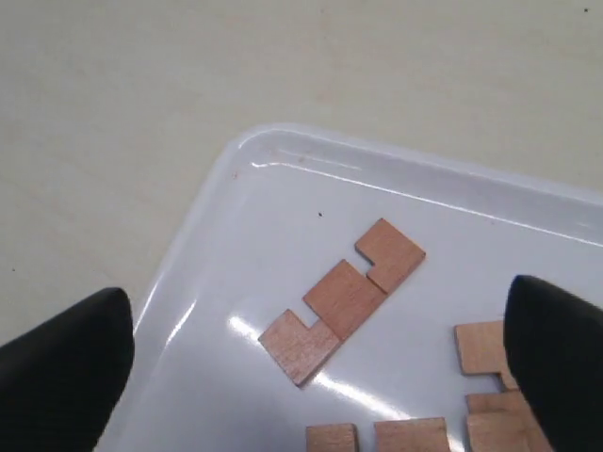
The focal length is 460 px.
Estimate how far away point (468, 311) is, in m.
0.192
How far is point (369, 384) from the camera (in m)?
0.185
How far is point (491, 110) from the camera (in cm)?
23.6
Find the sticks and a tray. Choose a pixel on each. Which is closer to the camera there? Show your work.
Sticks: at (344, 299), depth: about 20.1 cm
Tray: at (274, 152), depth: about 24.0 cm
Depths: 20.1 < 24.0
Answer: sticks
